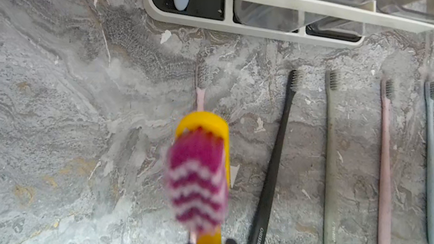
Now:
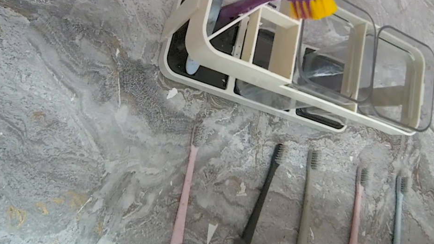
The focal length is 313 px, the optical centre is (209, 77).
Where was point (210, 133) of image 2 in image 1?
[214, 72]
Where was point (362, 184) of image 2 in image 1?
[387, 97]
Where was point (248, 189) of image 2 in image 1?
[266, 123]
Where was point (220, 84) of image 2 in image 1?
[217, 16]
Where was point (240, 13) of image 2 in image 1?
out of view
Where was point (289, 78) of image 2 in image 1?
out of view
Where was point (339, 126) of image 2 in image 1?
[356, 38]
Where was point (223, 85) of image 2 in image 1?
[221, 16]
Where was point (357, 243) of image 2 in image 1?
[389, 158]
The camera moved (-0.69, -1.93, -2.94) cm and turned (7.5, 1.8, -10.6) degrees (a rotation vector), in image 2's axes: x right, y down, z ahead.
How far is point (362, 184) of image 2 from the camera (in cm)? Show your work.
Same point in image 1: (387, 97)
Lens distortion: small, but non-square pixels can throw off triangulation
Depth by eye ≈ 37.2 cm
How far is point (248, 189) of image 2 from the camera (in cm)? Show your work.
Same point in image 1: (266, 123)
Lens distortion: small, but non-square pixels can throw off triangulation
Depth by eye ≈ 32.0 cm
